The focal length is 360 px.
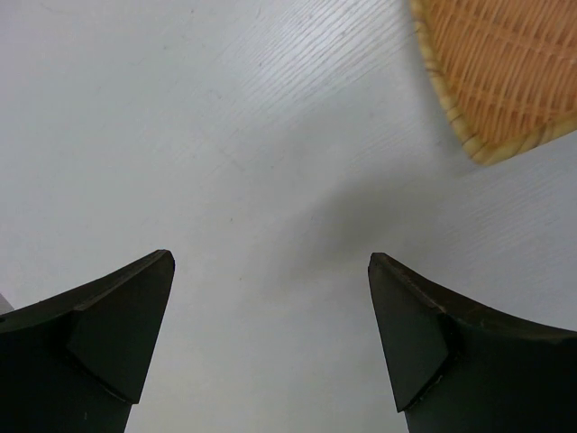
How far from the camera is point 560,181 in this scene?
0.253 meters

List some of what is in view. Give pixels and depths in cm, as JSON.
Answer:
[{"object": "bowl", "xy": [505, 73], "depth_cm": 21.9}]

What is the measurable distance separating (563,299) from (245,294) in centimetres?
27.1

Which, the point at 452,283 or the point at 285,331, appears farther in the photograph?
the point at 285,331

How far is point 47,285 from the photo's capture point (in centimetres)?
41.9

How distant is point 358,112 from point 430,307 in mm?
211

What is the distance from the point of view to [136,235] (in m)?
0.361

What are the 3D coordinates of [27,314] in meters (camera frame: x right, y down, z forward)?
(-0.058, 0.022, 0.080)

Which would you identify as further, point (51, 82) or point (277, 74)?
point (51, 82)

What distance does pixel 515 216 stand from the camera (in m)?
0.268

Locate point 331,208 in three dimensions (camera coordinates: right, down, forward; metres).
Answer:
(0.042, -0.009, 0.302)

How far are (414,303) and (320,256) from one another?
220mm

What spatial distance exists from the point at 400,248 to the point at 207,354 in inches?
9.46

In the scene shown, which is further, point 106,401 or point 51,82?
point 51,82

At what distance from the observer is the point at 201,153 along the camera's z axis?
313 millimetres

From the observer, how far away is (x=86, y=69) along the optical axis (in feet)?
1.027

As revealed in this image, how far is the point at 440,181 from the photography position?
0.273 m

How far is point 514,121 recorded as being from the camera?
0.211 meters
